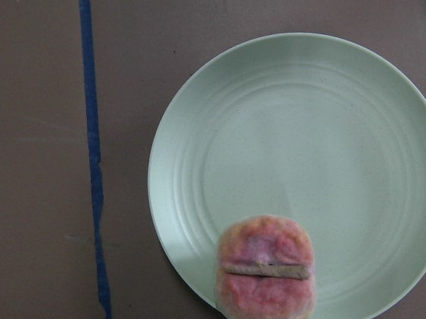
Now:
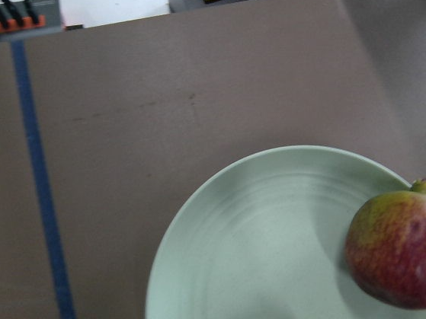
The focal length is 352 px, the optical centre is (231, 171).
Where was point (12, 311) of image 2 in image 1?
[54, 144]
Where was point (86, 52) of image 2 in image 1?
out of view
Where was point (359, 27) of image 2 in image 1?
out of view
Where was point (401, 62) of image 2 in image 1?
out of view
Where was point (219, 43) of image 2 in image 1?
out of view
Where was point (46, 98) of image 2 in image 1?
out of view
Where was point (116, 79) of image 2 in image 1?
out of view
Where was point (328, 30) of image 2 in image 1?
out of view
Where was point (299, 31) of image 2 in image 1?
out of view
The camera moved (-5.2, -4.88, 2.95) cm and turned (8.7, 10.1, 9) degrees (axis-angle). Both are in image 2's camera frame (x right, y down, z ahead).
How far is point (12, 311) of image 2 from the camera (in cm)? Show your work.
Same point in image 1: (54, 144)
Lens distortion: small
Without the rotation = (54, 144) rotated by (-8.7, -10.1, -9) degrees = (-32, 234)
Disparity in y = 234 - 311 = -77 px
Pixels from centre = 234 - 171 = 63 px
Depth = (focal length * move down - pixels from centre * move ahead) / disparity = (352 * (-4.88) - 63 * 2.95) / (-77) = (-1717.76 - 185.85) / (-77) = -1903.61 / (-77) = 24.7 cm
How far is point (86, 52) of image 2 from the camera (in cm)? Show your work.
Same point in image 1: out of view, so can't triangulate
Depth by eye: about 29.7 cm
